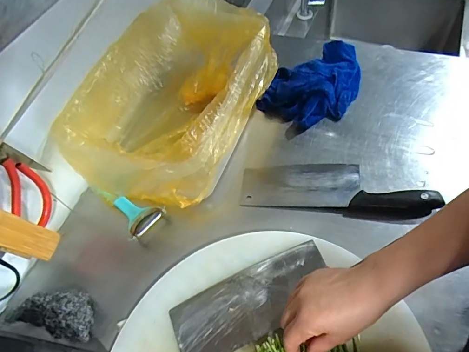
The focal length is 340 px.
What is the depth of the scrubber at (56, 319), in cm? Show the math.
Edge pixels: (5, 319), (91, 335)
Actual size: about 11.0 cm
Size in pixels = sqrt((91 - 5)^2 + (335 - 319)^2) = 87 px
Distance from the camera = focal length * actual size / size in pixels = 340 * 11.0 / 87 = 43.0 cm
